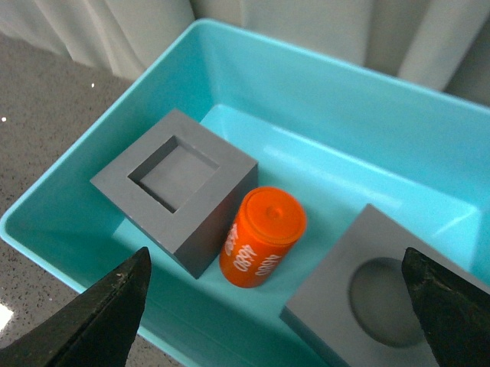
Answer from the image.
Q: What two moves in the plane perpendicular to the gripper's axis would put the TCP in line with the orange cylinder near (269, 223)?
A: The in-plane displacement from the gripper axis to the orange cylinder near (269, 223) amounts to 0.6 cm right and 3.9 cm down.
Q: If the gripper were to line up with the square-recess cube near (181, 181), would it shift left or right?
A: Left, that's it.
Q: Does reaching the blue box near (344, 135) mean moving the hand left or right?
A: Right, I think.
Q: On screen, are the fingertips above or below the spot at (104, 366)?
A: In the photo, the fingertips are above the spot at (104, 366).
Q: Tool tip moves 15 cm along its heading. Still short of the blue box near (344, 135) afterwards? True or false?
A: True
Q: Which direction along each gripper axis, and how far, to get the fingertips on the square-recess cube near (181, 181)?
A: It's 5.8 cm left, 4.3 cm down and 12.8 cm forward.
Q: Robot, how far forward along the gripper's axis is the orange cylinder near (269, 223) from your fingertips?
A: 7.0 cm or so.
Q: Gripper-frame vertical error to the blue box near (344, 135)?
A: The up/down offset of the blue box near (344, 135) from the tool axis, in gripper coordinates, is 3.6 cm down.
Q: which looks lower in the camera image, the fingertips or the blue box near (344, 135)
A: The fingertips are lower in the camera image.
